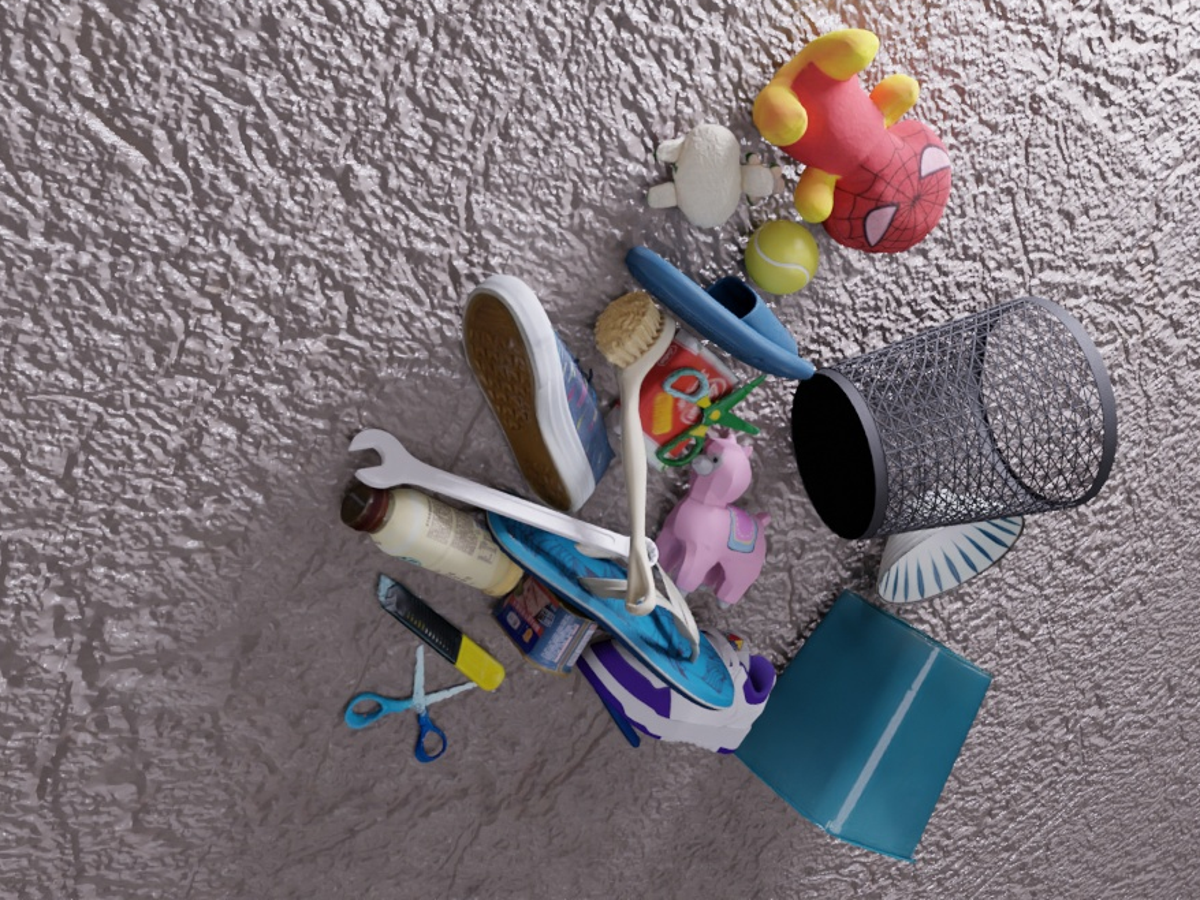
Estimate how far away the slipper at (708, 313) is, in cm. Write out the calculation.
Edges: (633, 247), (808, 379)
True size parallel to the image plane ≈ 18.8 cm
Size in pixels = √((808 − 633)² + (379 − 247)²) = 219 px
Focal length ≈ 1250 px
Distance from the camera = focal length × true size ÷ size in pixels = 1250 × 18.8 ÷ 219 = 107.3 cm
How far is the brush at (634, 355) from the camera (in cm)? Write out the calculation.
Edges: (634, 291), (634, 613)
True size parallel to the image plane ≈ 26.9 cm
Size in pixels = 613 − 291 = 322 px
Distance from the camera = focal length × true size ÷ size in pixels = 1250 × 26.9 ÷ 322 = 104.4 cm
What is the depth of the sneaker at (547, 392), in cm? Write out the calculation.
Edges: (484, 280), (589, 498)
True size parallel to the image plane ≈ 20.0 cm
Size in pixels = √((589 − 484)² + (498 − 280)²) = 242 px
Distance from the camera = focal length × true size ÷ size in pixels = 1250 × 20.0 ÷ 242 = 103.3 cm
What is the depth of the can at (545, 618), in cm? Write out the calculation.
Edges: (497, 600), (577, 659)
True size parallel to the image plane ≈ 8.8 cm
Size in pixels = √((577 − 497)² + (659 − 600)²) = 99 px
Distance from the camera = focal length × true size ÷ size in pixels = 1250 × 8.8 ÷ 99 = 111.1 cm
